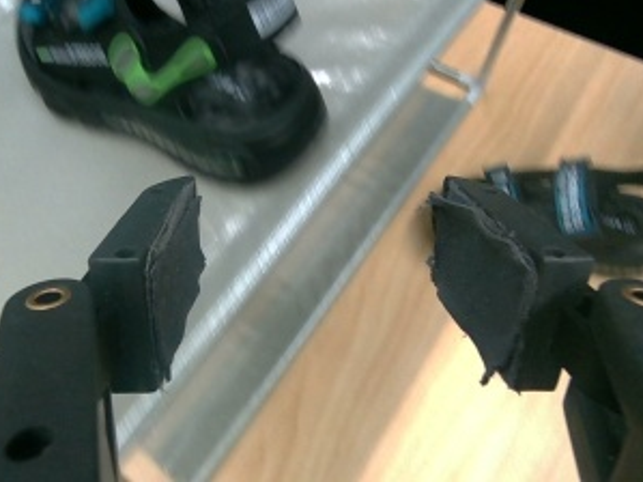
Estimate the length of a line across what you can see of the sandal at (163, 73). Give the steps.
Actual size: about 14.6 cm
Edge pixels: (26, 73), (308, 73)
Apparent size = 308 - 26 = 282 px
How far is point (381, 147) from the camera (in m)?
0.451
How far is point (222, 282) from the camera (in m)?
0.193
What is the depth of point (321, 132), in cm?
22.5
